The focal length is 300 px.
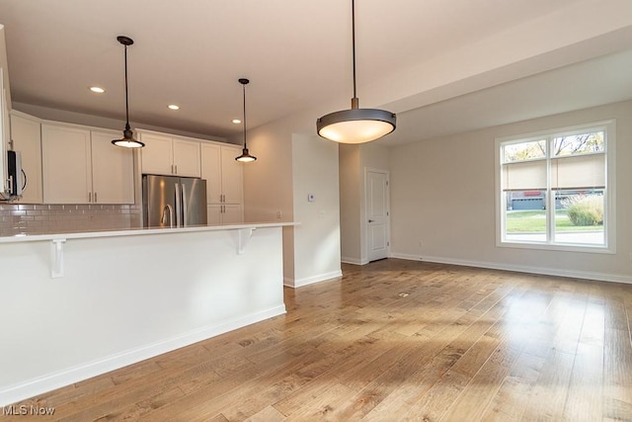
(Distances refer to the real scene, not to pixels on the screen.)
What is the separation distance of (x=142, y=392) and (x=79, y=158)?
138 inches

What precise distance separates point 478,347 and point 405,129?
4.23 m

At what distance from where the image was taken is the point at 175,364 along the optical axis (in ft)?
7.97

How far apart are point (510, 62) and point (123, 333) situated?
3917 millimetres

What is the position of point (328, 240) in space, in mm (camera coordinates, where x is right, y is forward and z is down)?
(218, 5375, 523)

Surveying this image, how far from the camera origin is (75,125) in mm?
4113

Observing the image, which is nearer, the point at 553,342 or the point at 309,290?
the point at 553,342

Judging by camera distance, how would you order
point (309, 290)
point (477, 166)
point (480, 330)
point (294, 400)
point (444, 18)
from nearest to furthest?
1. point (294, 400)
2. point (444, 18)
3. point (480, 330)
4. point (309, 290)
5. point (477, 166)

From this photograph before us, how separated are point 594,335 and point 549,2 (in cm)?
288

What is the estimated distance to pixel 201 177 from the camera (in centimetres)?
510

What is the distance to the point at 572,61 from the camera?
2.59 meters

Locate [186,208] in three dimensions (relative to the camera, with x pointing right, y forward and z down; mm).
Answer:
(-2004, 4695, -46)

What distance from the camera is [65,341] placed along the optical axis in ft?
7.14

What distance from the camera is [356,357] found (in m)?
2.50

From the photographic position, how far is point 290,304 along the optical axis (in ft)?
12.8

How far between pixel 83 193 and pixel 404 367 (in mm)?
4505

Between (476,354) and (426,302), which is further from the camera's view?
(426,302)

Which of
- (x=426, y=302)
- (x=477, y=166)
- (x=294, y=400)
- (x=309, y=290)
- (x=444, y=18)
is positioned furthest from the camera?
(x=477, y=166)

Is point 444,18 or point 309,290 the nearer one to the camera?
point 444,18

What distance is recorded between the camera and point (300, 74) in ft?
11.1

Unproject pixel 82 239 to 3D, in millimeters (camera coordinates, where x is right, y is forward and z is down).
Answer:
(-1742, 2270, 214)

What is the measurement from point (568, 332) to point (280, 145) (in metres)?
4.25

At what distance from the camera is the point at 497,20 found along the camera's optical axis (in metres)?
2.46
